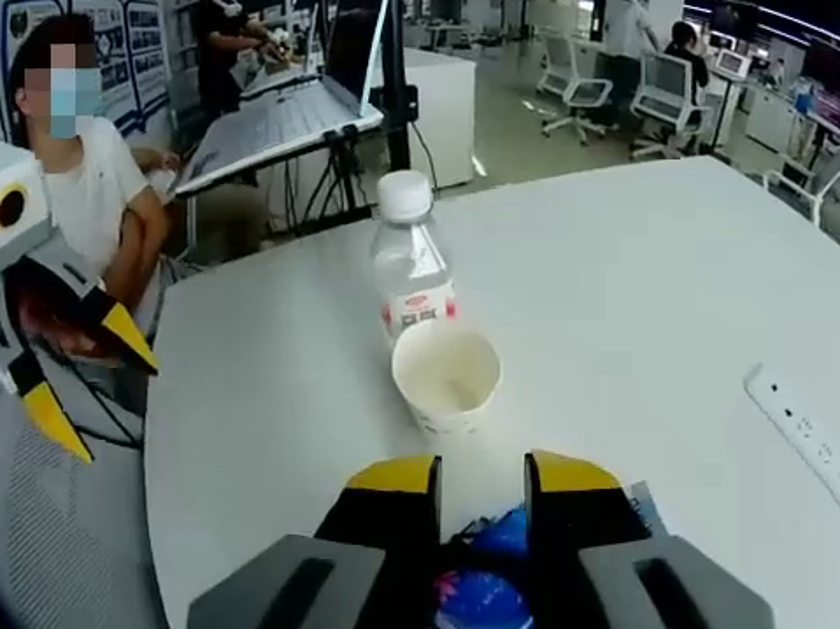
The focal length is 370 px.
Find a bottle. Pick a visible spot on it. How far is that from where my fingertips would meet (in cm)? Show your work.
Where the fingertips would meet: at (504, 439), depth ≈ 12.8 cm
Bottle: at (407, 254), depth ≈ 22.7 cm
Forward = object depth - fingertip depth = 22.7 - 12.8 = 9.9 cm
Right of the fingertips ≈ -5.2 cm
Down from the fingertips ≈ -7.6 cm
Straight-line distance = sqrt(forward^2 + right^2 + down^2) = sqrt(9.9^2 + (-5.2)^2 + (-7.6)^2) = 13.5 cm
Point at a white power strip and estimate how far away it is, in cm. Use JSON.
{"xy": [774, 396], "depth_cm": 28.2}
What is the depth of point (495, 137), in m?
2.782
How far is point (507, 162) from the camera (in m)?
2.408
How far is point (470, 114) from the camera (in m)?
1.835
